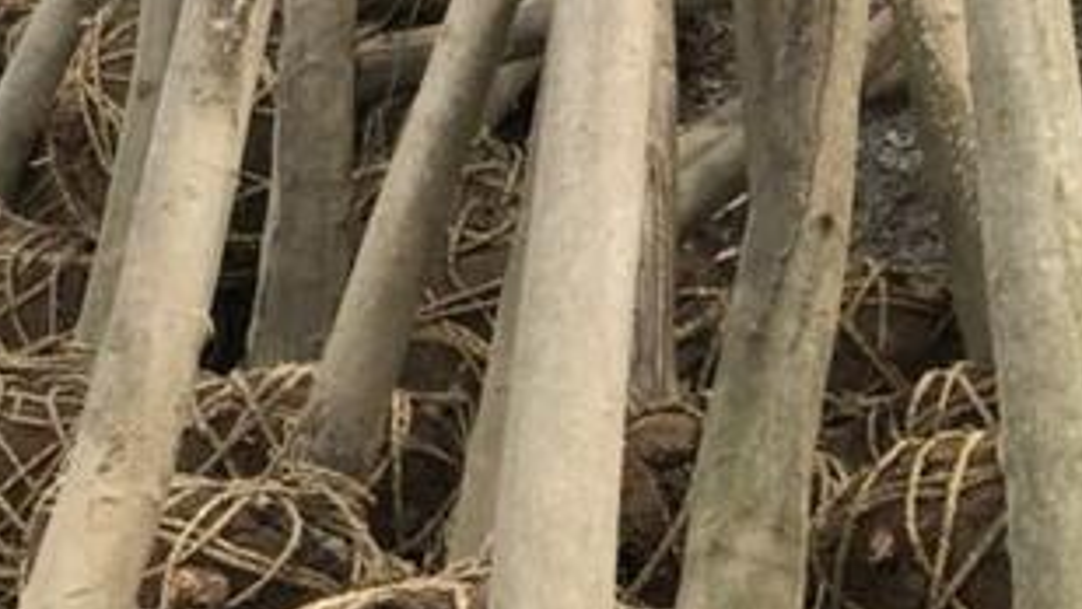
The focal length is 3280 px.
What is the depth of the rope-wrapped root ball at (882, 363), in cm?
461.7
